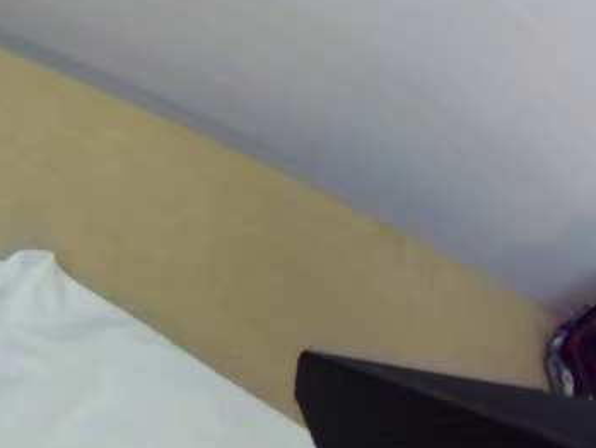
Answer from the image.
Q: Compute the depth of pixel column 96, row 211 in camera coordinates.
A: 437 millimeters
Q: Pixel column 354, row 404 closer than 50 millimeters to the lens?
A: no
Q: What's the camera's distance to pixel column 89, row 223?
A: 429 millimeters
